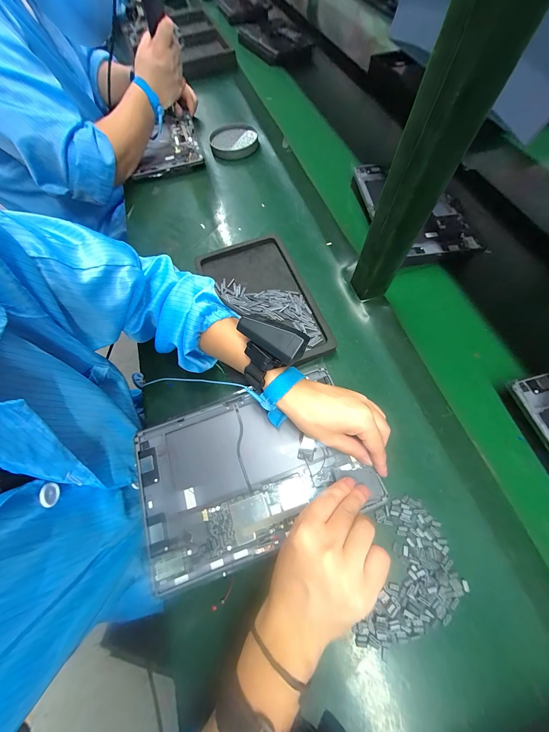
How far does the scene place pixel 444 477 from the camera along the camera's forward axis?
295 millimetres

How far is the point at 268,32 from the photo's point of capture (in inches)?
32.17

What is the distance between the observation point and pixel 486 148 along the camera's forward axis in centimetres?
60.1

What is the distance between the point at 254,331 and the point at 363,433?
0.145 m

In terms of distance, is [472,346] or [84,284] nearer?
[84,284]

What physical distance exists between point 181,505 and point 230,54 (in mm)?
1175

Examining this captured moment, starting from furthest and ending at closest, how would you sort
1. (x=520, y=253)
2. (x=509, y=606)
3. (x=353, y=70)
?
(x=353, y=70) → (x=520, y=253) → (x=509, y=606)

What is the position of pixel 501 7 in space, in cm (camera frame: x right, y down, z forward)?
(13.0, -20.7, 14.5)

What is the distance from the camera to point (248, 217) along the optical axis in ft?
1.663

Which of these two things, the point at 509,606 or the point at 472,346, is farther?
the point at 472,346

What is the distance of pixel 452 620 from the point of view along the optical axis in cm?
24.5

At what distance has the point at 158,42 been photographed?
1.653ft

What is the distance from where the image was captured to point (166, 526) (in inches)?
10.63

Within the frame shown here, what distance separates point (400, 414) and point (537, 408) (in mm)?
161

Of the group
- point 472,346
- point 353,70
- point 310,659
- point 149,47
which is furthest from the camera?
point 353,70

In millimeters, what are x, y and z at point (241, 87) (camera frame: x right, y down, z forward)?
(-94, -797, 718)

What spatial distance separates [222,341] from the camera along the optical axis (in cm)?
28.9

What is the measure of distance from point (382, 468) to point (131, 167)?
2.426 ft

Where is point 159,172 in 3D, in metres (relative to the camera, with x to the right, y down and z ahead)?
(-0.255, -0.431, 0.559)

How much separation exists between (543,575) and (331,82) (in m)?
1.253

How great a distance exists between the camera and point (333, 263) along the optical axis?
0.436 meters

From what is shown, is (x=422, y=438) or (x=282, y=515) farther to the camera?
(x=422, y=438)

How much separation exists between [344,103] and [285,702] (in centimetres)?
122.9
